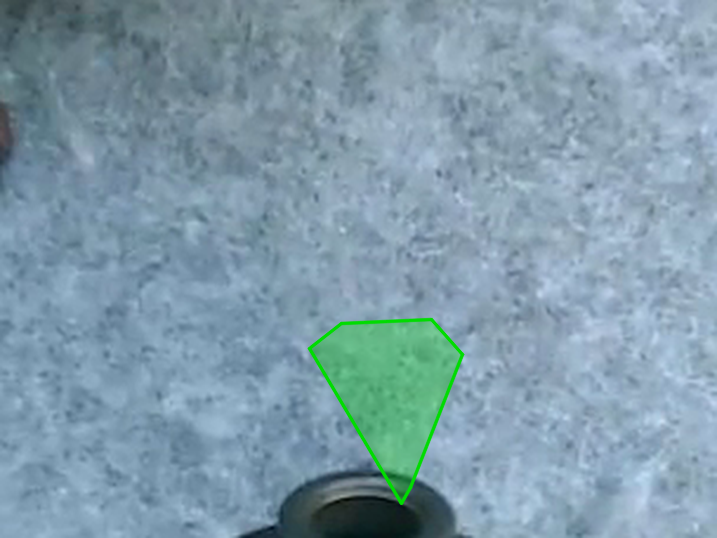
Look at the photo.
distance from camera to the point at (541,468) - 14.6 cm
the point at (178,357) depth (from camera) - 15.6 cm
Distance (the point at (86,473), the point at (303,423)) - 3.2 cm
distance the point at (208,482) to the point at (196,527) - 0.7 cm
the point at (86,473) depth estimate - 15.6 cm
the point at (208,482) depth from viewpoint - 15.3 cm
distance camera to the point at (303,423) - 15.2 cm
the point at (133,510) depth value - 15.4 cm
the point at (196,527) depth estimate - 15.2 cm
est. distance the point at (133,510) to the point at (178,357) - 2.3 cm
